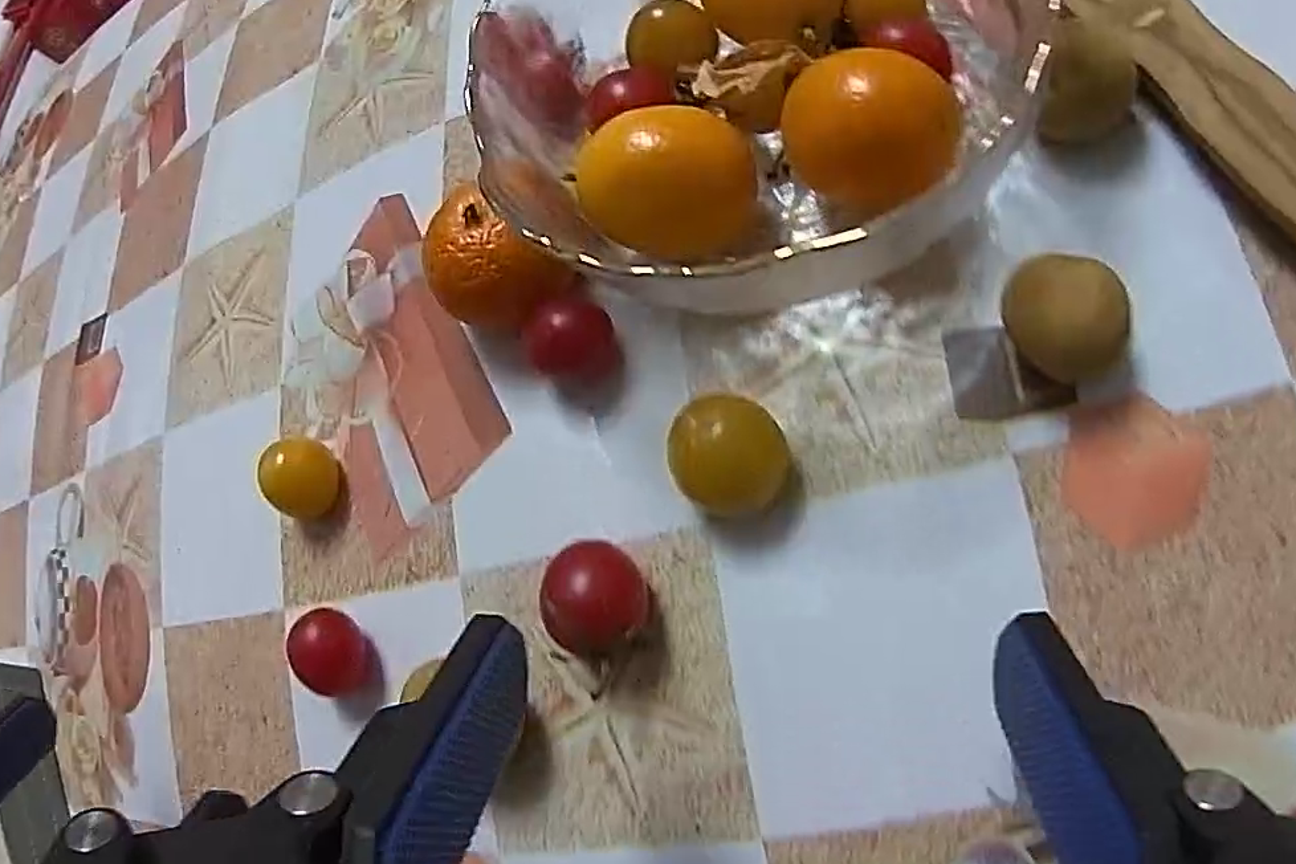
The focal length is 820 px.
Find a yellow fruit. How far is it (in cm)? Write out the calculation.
Location: (663, 182)
Opposite edges: (574, 184), (758, 184)
Apparent size = 758 - 574 = 184 px
Physical size ≈ 3.8 cm
Distance = focal length × physical size / apparent size = 820 × 3.8 / 184 = 16.9 cm
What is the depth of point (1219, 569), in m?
0.14
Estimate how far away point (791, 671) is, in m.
0.15
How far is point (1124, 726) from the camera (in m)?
0.08
